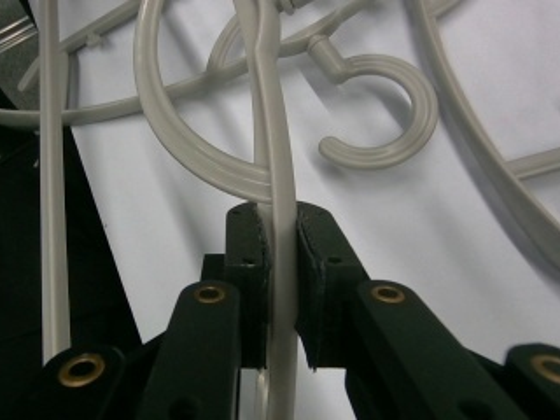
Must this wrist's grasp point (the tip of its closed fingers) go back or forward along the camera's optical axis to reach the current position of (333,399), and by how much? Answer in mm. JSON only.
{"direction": "forward", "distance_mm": 56}

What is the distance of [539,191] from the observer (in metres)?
0.19

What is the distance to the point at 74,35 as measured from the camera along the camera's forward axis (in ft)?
0.80

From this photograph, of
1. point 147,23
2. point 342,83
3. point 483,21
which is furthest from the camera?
point 483,21

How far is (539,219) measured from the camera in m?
0.18

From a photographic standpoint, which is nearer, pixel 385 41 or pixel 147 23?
pixel 147 23

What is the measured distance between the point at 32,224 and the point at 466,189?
10.56 inches

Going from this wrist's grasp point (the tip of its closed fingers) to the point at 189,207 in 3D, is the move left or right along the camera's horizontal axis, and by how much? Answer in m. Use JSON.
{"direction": "left", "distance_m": 0.047}

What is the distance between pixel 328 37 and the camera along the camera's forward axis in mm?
208

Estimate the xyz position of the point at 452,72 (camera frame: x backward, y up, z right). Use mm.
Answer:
(-207, 72, 89)

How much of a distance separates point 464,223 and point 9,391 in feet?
0.82

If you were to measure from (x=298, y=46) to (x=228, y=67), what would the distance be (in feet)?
0.14

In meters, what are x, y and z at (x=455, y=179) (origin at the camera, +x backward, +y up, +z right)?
(-0.197, 0.015, 0.086)

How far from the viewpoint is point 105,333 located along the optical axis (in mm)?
193

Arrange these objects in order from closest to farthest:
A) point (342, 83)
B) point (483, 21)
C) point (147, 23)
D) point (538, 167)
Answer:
1. point (147, 23)
2. point (538, 167)
3. point (342, 83)
4. point (483, 21)

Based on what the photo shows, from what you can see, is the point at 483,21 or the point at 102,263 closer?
the point at 102,263

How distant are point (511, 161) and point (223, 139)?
14.3 cm

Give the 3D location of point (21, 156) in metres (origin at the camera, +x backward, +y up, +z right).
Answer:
(-0.426, 0.064, -0.310)

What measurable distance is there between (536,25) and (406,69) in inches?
3.36

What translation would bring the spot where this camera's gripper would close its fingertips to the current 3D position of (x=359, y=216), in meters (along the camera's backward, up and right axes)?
(-0.082, 0.003, 0.042)

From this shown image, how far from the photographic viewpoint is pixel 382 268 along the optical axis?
18.6cm

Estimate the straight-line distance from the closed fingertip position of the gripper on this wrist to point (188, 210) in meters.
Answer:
0.10

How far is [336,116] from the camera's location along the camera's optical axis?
0.21 m

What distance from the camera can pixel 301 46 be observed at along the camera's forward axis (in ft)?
0.69

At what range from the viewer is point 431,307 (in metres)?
0.18

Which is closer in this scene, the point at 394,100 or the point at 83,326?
the point at 83,326
